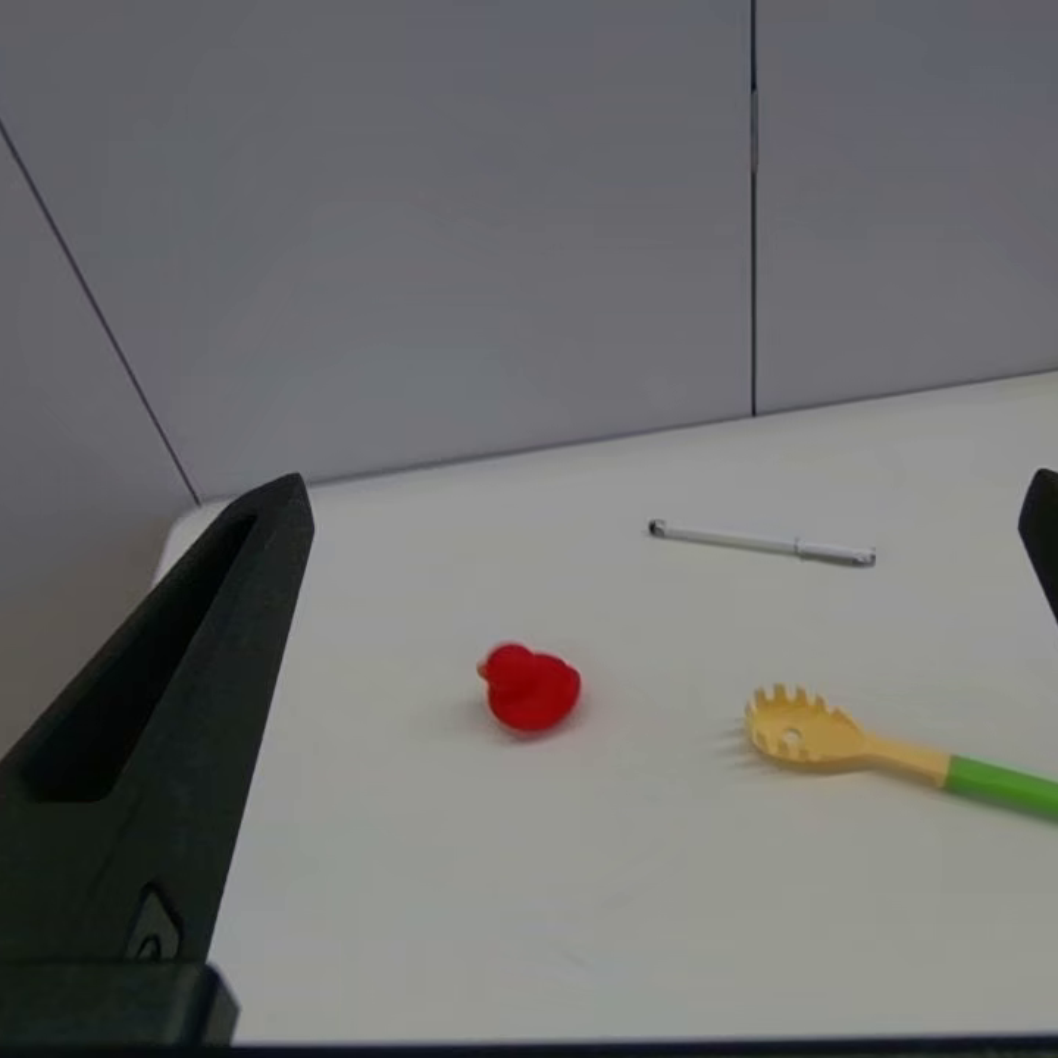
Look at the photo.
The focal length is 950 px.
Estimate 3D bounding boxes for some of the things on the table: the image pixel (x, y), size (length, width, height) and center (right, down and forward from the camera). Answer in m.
1. red rubber duck: [528, 691]; [0.046, 0.031, 0.042]; [0.003, 0.086, 0.496] m

